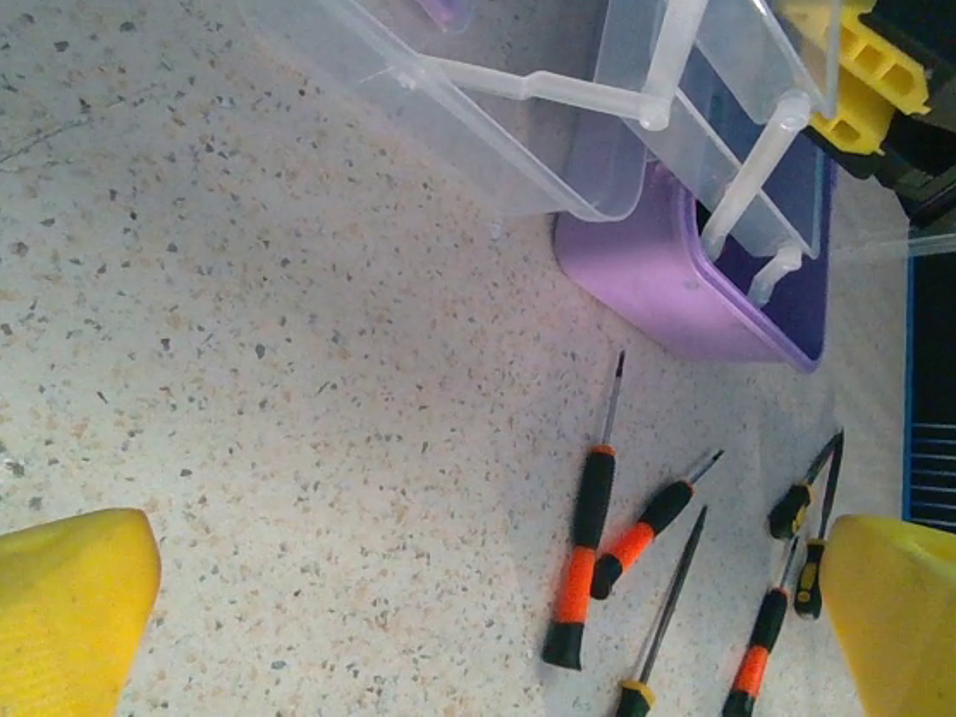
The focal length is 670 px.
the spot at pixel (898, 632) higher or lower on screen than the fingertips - Lower.
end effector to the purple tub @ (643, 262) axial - 18.2 cm.
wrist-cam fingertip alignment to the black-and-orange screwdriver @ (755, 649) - Right by 16.5 cm, down by 30.0 cm.
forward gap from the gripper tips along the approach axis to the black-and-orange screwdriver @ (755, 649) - 20.1 cm.
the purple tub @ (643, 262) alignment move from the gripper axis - Right by 6.2 cm, down by 3.5 cm.
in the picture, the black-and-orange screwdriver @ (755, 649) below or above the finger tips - Below.
